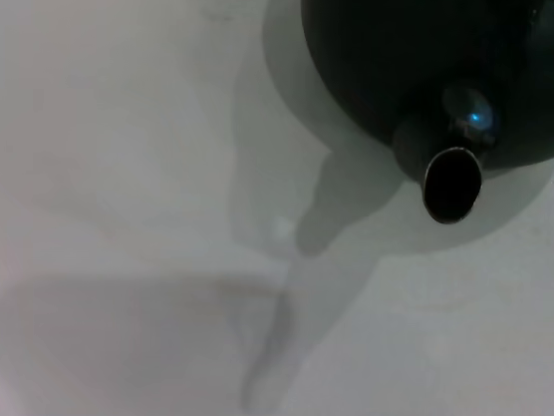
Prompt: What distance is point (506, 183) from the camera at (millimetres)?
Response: 230 millimetres

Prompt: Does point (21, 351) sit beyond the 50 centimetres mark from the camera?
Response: No

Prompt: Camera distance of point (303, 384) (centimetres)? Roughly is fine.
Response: 20 centimetres

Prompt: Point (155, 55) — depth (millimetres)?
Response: 248 millimetres

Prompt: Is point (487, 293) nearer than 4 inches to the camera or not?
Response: No

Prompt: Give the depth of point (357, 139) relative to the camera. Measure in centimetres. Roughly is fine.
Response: 24 centimetres

